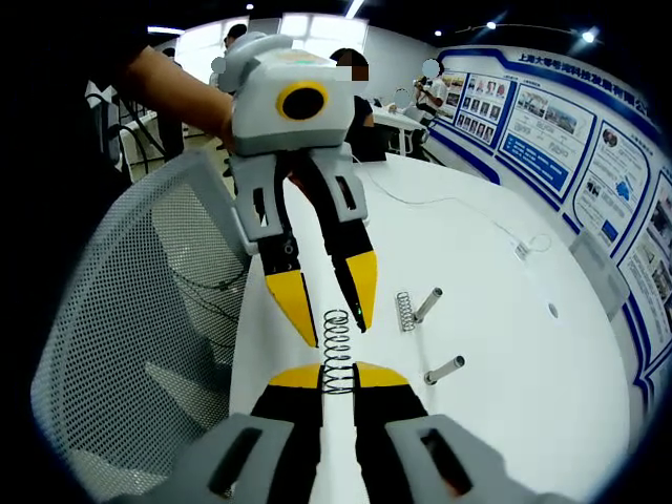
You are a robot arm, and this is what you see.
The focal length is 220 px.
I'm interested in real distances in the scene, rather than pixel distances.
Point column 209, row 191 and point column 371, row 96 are 457 cm apart.
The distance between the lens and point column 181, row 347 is 19 cm.
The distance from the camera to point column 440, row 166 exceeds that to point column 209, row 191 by 54 cm.
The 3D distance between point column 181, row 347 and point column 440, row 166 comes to 96 cm.
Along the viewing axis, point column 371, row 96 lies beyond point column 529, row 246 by 307 cm.
